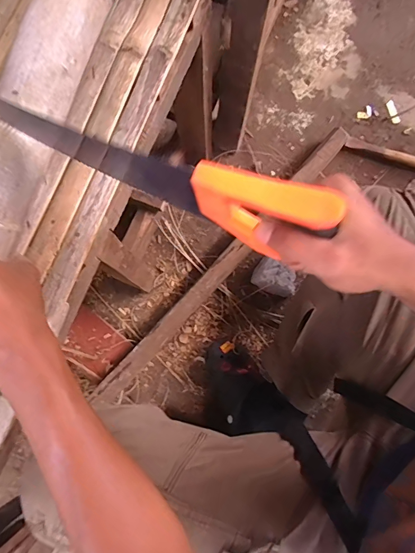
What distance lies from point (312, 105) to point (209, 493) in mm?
862

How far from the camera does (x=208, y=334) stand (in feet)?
2.782

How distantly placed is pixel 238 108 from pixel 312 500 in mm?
653

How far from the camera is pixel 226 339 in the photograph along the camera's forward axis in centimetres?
84.7

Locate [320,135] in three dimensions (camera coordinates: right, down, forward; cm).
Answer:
(26.8, -33.5, 90.4)

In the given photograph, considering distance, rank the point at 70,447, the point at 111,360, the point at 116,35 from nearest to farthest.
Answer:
1. the point at 70,447
2. the point at 116,35
3. the point at 111,360

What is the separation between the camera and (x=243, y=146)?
2.978 feet

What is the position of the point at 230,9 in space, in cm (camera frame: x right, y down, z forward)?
(3.4, -39.1, 56.0)

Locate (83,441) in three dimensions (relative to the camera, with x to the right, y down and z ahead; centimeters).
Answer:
(-9.6, 12.9, 29.8)

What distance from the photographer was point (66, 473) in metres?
0.288

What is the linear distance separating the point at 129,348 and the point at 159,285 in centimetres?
14.9

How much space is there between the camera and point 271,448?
0.482 meters

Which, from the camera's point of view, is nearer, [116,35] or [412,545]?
[412,545]

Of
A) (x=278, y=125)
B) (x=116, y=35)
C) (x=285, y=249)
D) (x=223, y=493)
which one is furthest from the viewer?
(x=278, y=125)

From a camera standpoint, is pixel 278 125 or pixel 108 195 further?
pixel 278 125

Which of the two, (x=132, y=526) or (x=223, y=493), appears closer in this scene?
(x=132, y=526)

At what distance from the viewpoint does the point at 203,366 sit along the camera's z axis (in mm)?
826

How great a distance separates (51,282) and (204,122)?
0.475 meters

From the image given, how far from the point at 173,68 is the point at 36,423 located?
42.1cm

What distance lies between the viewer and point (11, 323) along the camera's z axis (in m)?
0.306

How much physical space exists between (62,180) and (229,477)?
0.377 m

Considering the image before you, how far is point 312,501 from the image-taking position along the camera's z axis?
1.399 ft

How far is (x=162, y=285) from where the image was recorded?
0.854 meters
